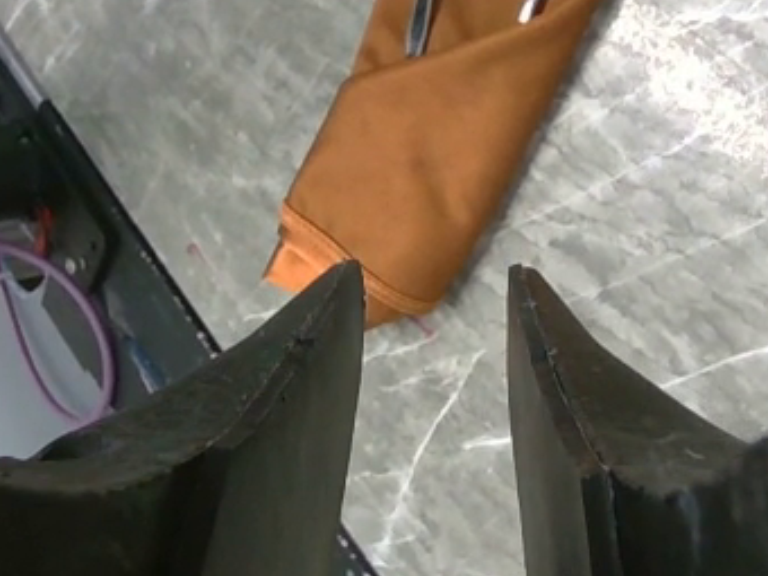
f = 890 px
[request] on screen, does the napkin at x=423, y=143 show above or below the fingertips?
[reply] above
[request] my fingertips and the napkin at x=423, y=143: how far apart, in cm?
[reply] 20.2
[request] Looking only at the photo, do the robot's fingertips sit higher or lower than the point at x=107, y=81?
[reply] lower
